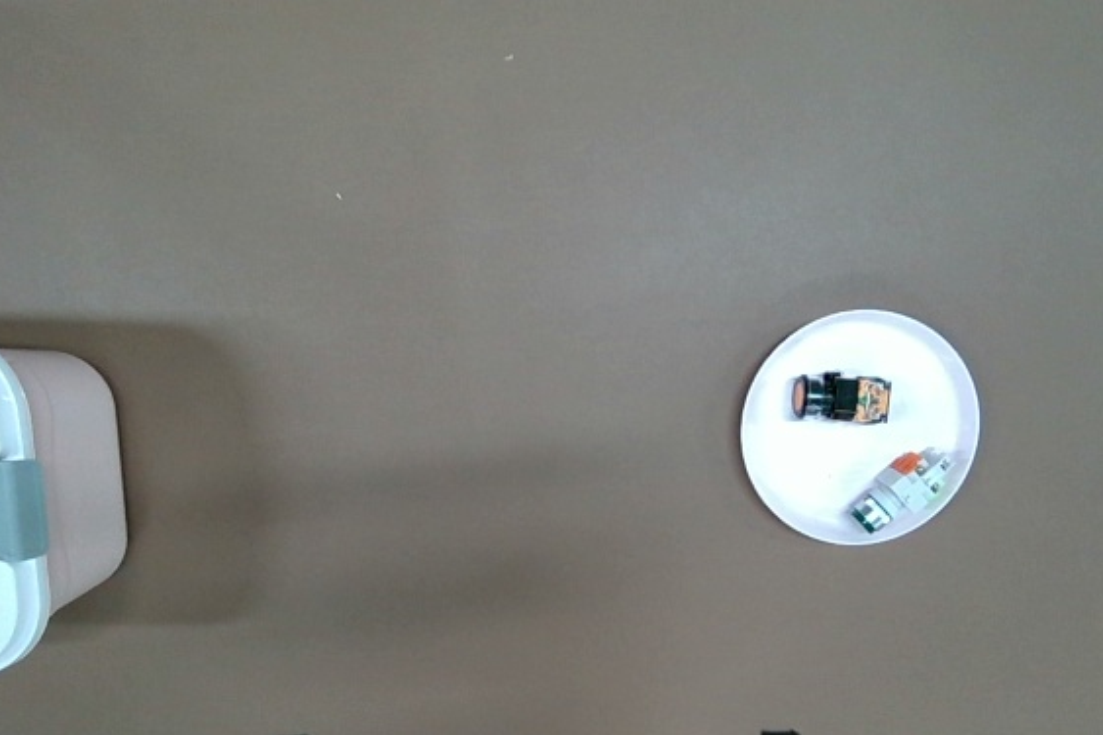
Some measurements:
Query: Give me the width of the white plate located at x=810, y=467, please. Give it in inches. Just the number.
Result: 7.3
Query: Need depth of the white plate located at x=810, y=467 from the camera. Give it in inches. Just the number.
Result: 24.0
